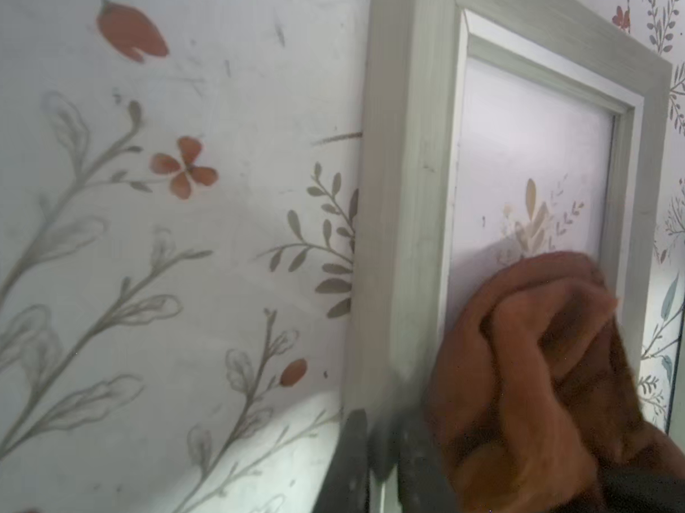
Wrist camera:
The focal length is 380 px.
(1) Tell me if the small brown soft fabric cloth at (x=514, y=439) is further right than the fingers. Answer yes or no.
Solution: Yes.
